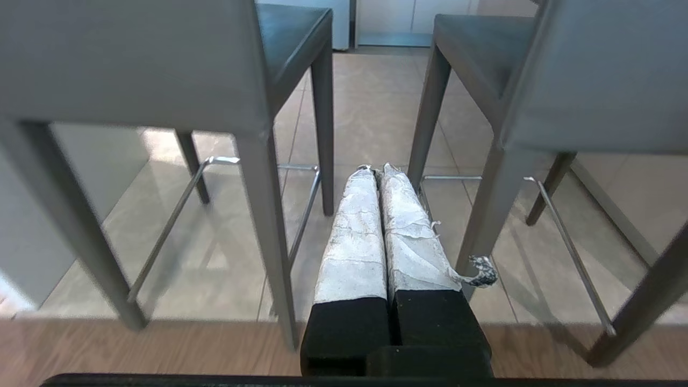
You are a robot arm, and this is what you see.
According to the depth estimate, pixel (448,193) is 43.9 inches from the camera.
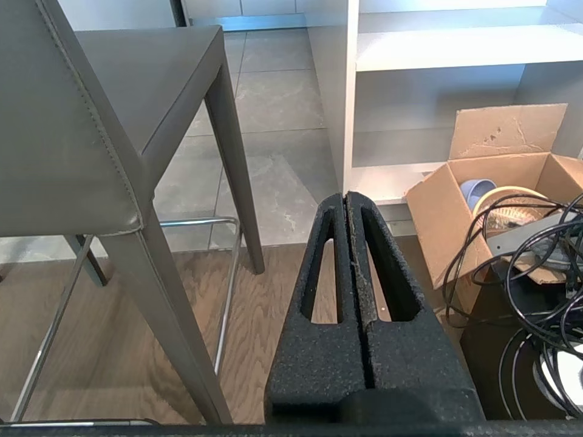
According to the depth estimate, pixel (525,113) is 30.8 inches from the camera.
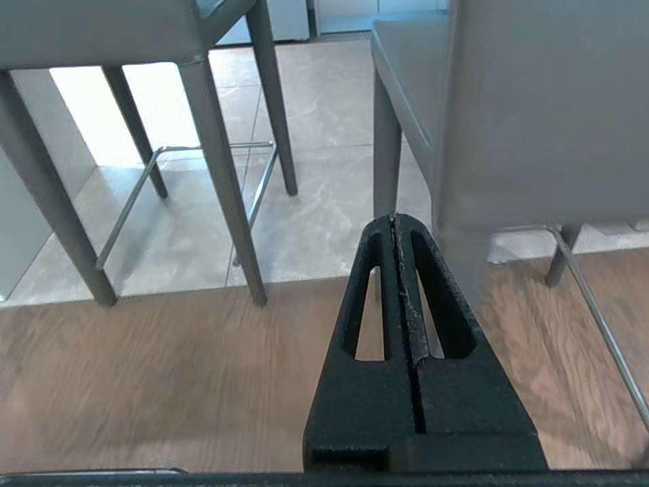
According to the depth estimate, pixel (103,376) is 34.0 inches from the camera.
